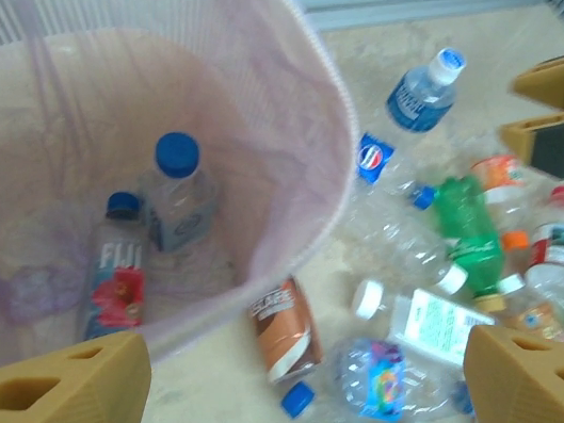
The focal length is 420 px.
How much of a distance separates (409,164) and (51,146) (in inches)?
16.25

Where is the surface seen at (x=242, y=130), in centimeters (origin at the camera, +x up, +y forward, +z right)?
(5.8, 29.8, -2.8)

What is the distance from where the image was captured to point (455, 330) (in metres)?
0.43

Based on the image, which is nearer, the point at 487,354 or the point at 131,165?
the point at 487,354

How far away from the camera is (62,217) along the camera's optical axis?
0.42m

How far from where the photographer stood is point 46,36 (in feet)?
0.93

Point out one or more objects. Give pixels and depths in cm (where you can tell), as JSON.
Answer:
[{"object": "clear blue-capped bottle", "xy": [181, 192]}, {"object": "Fiji bottle", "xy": [116, 277], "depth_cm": 35.3}]

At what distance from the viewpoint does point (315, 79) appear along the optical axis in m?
0.20

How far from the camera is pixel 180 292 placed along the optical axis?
0.42m

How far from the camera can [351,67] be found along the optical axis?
1.959ft

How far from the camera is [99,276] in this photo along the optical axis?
35.1 cm

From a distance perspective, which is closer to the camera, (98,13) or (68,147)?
(98,13)

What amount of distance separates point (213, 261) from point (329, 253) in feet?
0.43

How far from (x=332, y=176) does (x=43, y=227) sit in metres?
0.35

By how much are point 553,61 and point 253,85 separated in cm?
33.4

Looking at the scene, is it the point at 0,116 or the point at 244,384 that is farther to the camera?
the point at 244,384

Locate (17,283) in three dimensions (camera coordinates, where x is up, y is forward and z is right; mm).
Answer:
(-67, 393, -243)

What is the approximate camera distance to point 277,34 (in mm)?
216
